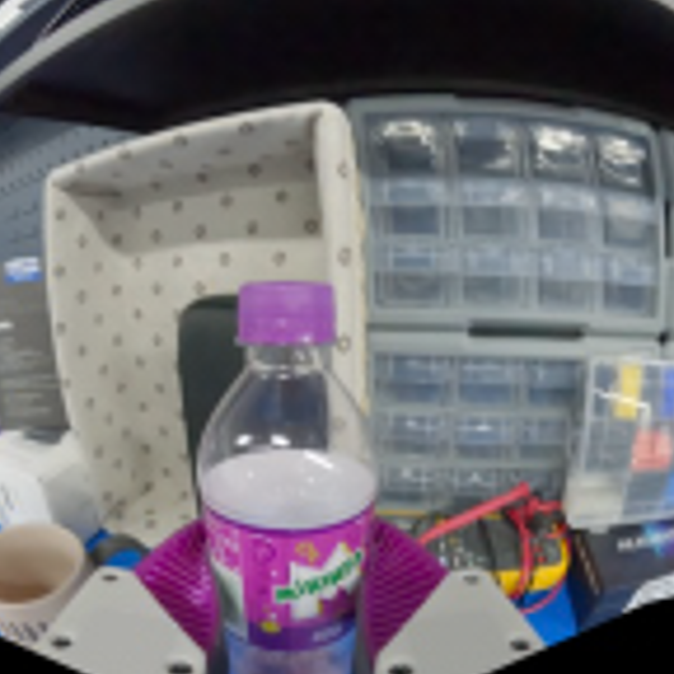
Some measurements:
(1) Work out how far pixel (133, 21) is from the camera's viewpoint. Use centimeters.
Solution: roughly 18.6 centimeters
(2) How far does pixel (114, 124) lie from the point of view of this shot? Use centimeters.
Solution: roughly 40.0 centimeters
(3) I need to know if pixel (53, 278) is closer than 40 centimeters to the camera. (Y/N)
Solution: Y
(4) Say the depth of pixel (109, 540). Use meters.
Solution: roughly 0.230 meters
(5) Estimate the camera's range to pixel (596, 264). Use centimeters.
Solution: roughly 27.6 centimeters
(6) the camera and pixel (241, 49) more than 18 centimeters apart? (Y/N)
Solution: Y
